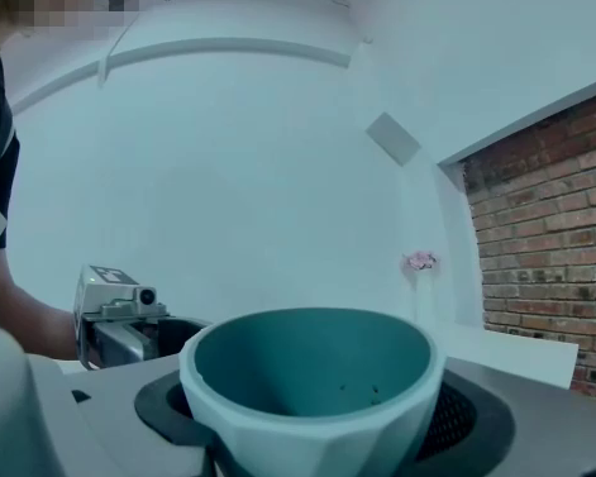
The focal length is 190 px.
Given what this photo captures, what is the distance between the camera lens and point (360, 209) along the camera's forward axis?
2.207 feet

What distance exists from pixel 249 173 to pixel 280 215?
17.0cm

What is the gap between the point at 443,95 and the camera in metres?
0.522

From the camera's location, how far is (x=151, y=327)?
18.1cm

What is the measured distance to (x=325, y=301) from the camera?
1.942 ft

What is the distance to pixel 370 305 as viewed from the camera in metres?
0.624

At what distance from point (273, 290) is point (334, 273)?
204mm

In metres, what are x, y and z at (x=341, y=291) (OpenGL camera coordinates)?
(0.142, -0.177, -0.609)

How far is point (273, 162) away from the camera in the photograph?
2.066 feet

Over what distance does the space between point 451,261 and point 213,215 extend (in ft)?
2.673

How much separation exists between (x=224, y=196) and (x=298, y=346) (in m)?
0.561

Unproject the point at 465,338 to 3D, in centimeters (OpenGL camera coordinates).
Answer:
(54.8, -33.0, -44.5)

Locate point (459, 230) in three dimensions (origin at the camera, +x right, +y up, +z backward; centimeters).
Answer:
(62.2, 3.8, -59.0)

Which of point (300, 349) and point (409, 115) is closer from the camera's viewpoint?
point (300, 349)

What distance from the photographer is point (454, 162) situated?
0.592m

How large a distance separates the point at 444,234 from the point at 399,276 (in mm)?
234

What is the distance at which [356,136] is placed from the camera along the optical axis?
72.7 cm

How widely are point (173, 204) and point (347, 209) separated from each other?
0.567 metres

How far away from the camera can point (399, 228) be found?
27.53 inches
